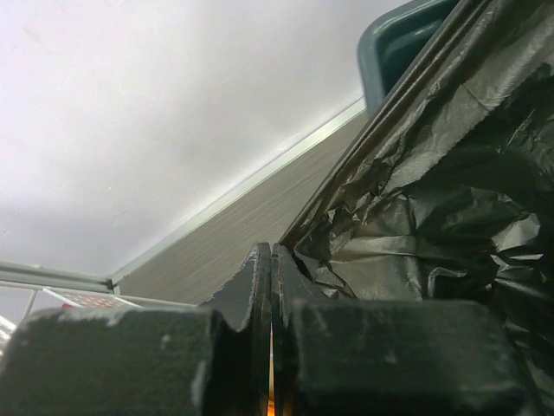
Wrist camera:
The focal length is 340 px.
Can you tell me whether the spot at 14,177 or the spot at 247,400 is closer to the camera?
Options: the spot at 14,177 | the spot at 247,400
the spot at 247,400
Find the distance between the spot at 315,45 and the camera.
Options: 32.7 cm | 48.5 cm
48.5 cm
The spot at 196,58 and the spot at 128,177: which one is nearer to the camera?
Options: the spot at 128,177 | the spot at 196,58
the spot at 196,58
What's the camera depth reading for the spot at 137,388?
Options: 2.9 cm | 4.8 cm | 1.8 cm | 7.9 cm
2.9 cm
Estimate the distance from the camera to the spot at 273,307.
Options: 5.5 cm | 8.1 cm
8.1 cm
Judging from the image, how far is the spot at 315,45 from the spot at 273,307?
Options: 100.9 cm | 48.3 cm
48.3 cm
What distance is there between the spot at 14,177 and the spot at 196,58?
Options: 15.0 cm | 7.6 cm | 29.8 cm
29.8 cm
